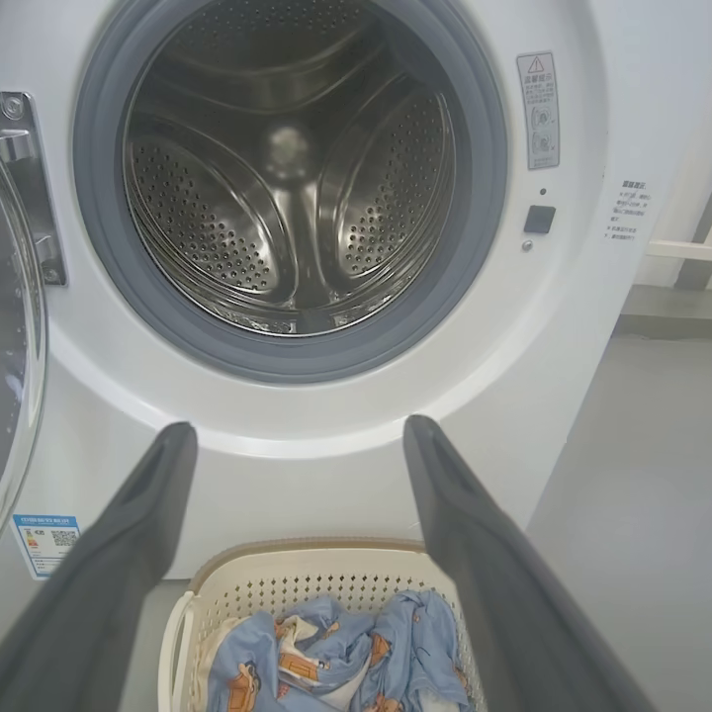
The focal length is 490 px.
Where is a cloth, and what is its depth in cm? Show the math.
Position in the image: (328, 659)
Edges: (203, 651), (457, 651)
Size in the image = 457 - 203 = 254 px
Physical size ≈ 24.2 cm
Distance = focal length * physical size / size in the image = 490 * 24.2 / 254 = 46.7 cm
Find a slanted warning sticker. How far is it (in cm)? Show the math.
Position in the image: (535, 62)
Edges: (535, 53), (547, 168)
Size in the image = sqrt((547 - 535)^2 + (168 - 53)^2) = 116 px
Physical size ≈ 8.0 cm
Distance = focal length * physical size / size in the image = 490 * 8.0 / 116 = 33.8 cm
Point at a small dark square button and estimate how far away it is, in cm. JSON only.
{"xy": [539, 219], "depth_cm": 39.5}
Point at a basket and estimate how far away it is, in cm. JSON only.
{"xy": [262, 577], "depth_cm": 50.3}
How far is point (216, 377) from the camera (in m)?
0.455
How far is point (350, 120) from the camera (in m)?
0.635
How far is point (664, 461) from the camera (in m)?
0.883
